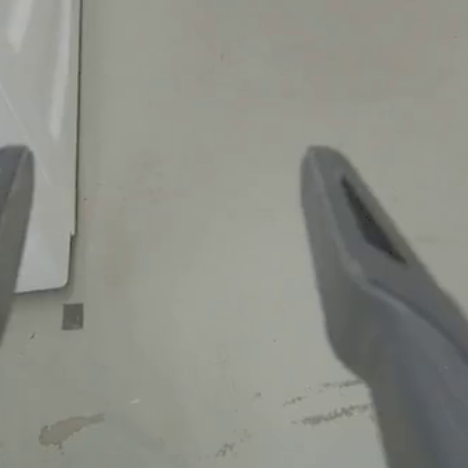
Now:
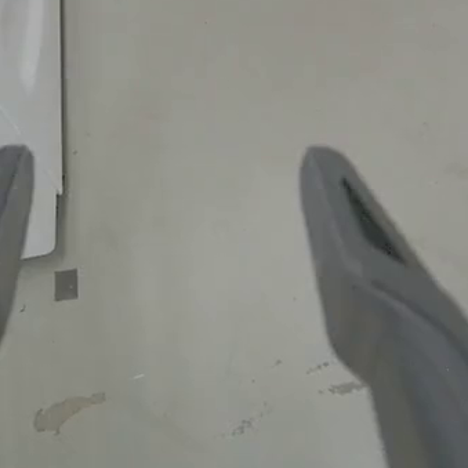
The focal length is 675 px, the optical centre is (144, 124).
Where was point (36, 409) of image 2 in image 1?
[42, 425]
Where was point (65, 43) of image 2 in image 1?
[81, 99]
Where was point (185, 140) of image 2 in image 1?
[185, 194]
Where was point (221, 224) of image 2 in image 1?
[214, 270]
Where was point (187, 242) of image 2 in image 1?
[183, 284]
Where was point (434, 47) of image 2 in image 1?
[405, 129]
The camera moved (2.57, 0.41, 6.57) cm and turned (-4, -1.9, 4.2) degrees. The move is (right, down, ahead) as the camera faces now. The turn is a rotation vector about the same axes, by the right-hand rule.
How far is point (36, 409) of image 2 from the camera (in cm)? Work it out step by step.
Same point in image 1: (42, 425)
Lens distortion: small
With the camera's turn undone = (42, 425) rotated by (4, 1.9, -4.2) degrees = (87, 375)
Parallax in x = 87 - 36 = 51 px
Pixels from centre = 87 - 144 = -57 px
Depth = (focal length * move right - pixels from centre * move ahead) / parallax = (675 * 2.57 - (-57) * 6.57) / 51 = (1734.75 - (-374.49)) / 51 = 2109.24 / 51 = 41.4 cm
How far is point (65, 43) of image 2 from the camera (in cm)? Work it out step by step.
Same point in image 1: (81, 99)
Lens distortion: small
With the camera's turn undone = (81, 99) rotated by (4, 1.9, -4.2) degrees = (100, 56)
Parallax in x = 100 - 65 = 35 px
Pixels from centre = 100 - 144 = -44 px
Depth = (focal length * move right - pixels from centre * move ahead) / parallax = (675 * 2.57 - (-44) * 6.57) / 35 = (1734.75 - (-289.08)) / 35 = 2023.83 / 35 = 57.8 cm
